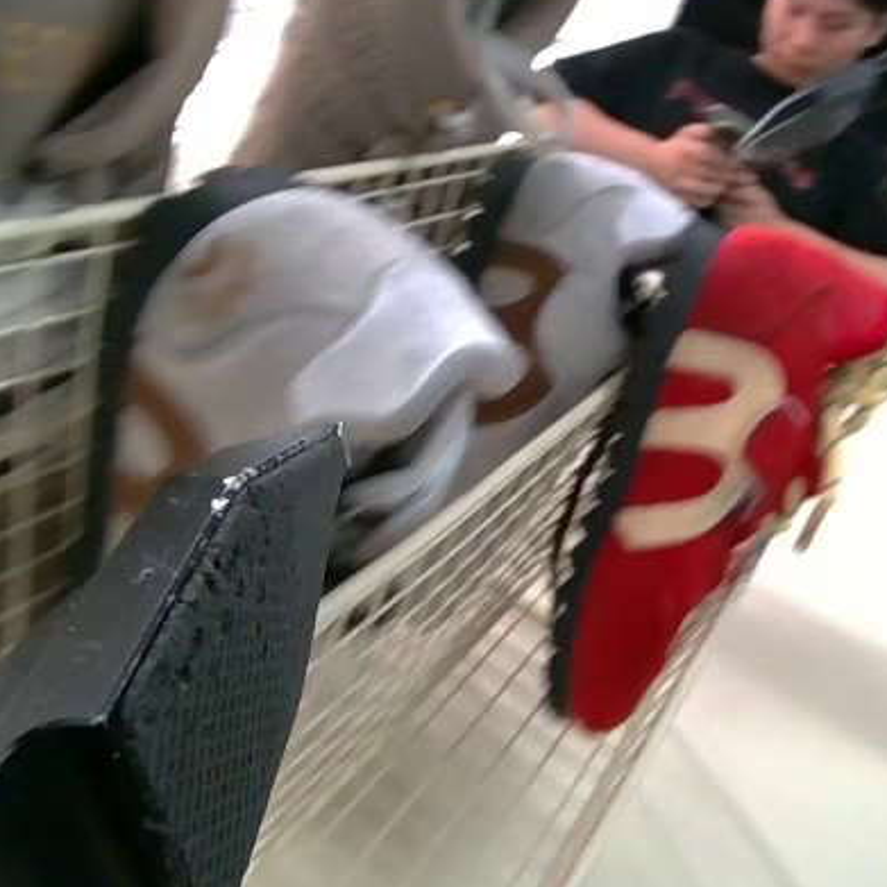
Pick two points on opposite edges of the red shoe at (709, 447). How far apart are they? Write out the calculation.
Actual size ≈ 16.7 cm
Edge pixels: (578, 723), (809, 240)
Apparent size = √((809 - 578)² + (723 - 240)²) = 535 px
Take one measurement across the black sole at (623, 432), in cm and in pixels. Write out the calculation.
Actual size ≈ 14.6 cm
Edge pixels: (546, 670), (690, 228)
Apparent size = √((690 - 546)² + (670 - 228)²) = 465 px
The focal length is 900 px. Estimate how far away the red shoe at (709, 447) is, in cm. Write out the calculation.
Distance = focal length · actual size / apparent size = 900 · 16.7 / 535 = 28.1 cm
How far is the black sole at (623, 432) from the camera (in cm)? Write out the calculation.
Distance = focal length · actual size / apparent size = 900 · 14.6 / 465 = 28.3 cm
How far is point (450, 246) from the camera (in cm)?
28.7
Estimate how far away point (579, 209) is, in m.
0.28
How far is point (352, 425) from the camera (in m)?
0.16
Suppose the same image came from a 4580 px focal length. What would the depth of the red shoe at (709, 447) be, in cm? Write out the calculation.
Distance = focal length · actual size / apparent size = 4580 · 16.7 / 535 = 143.0 cm
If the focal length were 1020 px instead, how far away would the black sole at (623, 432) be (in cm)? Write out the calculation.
Distance = focal length · actual size / apparent size = 1020 · 14.6 / 465 = 32.0 cm
